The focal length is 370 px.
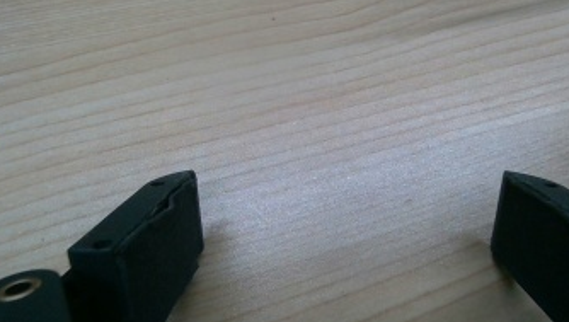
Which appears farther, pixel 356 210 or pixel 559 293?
pixel 356 210

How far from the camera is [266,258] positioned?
0.335ft

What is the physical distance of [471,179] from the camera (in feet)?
0.36

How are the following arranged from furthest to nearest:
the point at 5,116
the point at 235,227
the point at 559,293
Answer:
the point at 5,116 → the point at 235,227 → the point at 559,293

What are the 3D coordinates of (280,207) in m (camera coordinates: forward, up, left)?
(0.109, -0.014, 0.001)

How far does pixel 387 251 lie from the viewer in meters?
0.10

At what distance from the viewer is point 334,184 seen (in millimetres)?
112

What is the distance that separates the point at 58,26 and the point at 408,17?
13.8cm

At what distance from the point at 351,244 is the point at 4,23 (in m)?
0.16

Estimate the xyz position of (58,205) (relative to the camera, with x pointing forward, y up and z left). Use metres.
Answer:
(0.114, -0.013, 0.067)

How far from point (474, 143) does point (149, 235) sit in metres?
0.10

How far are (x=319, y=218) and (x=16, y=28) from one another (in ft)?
0.47

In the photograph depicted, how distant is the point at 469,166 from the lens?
112 mm

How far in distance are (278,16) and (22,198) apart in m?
0.11

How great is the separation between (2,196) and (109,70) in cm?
5.4

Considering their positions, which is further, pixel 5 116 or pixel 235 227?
pixel 5 116

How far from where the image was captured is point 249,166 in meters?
0.12

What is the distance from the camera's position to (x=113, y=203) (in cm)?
11.3

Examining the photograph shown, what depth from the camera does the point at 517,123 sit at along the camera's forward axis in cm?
11.8

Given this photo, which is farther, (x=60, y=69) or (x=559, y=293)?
(x=60, y=69)

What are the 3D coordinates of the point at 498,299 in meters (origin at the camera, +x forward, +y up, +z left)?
(0.092, -0.036, -0.056)

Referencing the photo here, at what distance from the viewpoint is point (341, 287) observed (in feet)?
0.32

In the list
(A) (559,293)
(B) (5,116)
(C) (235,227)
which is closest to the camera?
(A) (559,293)
